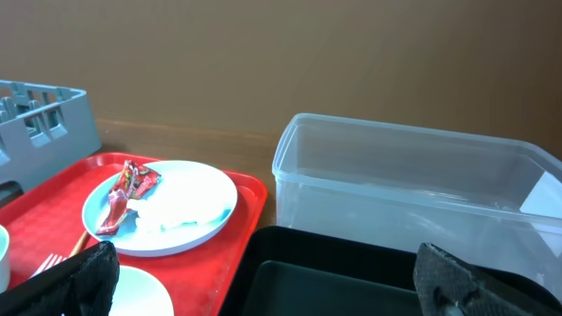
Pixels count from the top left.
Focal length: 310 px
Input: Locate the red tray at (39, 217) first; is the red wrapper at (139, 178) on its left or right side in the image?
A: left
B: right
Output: B
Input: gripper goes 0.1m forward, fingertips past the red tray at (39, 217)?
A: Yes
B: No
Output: B
